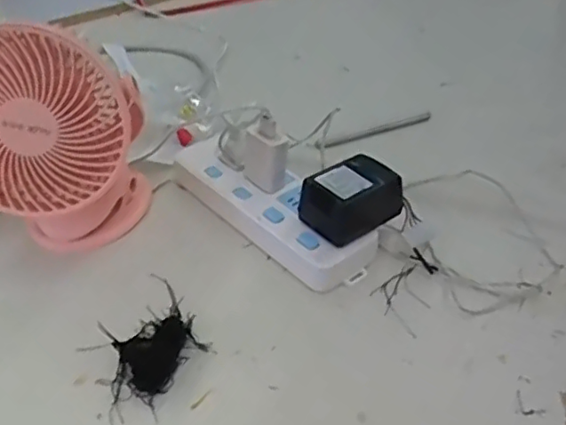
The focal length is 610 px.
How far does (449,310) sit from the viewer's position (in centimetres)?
47.1

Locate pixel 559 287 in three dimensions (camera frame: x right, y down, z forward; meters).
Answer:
(0.221, 0.060, 0.496)

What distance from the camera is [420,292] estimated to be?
490 millimetres

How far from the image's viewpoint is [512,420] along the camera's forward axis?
0.401 meters

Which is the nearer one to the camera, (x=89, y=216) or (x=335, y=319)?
(x=335, y=319)

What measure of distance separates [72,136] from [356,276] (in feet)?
0.804

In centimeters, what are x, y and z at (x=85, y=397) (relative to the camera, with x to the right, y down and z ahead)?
(-13.1, 12.3, 40.6)

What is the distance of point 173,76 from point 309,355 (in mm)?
463

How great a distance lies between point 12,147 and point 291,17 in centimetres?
65.8

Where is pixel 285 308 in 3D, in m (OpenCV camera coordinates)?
(0.002, 0.073, 0.464)

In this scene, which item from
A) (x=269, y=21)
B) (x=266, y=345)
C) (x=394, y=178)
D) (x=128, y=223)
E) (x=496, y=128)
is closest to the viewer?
(x=266, y=345)

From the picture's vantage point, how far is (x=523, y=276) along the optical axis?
498 millimetres

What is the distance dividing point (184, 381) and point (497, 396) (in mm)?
210

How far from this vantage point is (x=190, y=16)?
95.2cm

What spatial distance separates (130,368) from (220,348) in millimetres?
64

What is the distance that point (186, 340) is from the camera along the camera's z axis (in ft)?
1.424

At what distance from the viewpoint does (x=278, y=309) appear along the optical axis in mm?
464

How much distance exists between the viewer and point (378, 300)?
0.480 meters

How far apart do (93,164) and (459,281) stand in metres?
0.300

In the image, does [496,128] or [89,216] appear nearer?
[89,216]

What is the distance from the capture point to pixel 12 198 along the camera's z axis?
1.499 ft

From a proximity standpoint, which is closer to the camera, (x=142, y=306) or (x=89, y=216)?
(x=142, y=306)

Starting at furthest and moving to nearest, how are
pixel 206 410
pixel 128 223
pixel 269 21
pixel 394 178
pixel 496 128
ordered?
pixel 269 21 > pixel 496 128 > pixel 128 223 > pixel 394 178 > pixel 206 410
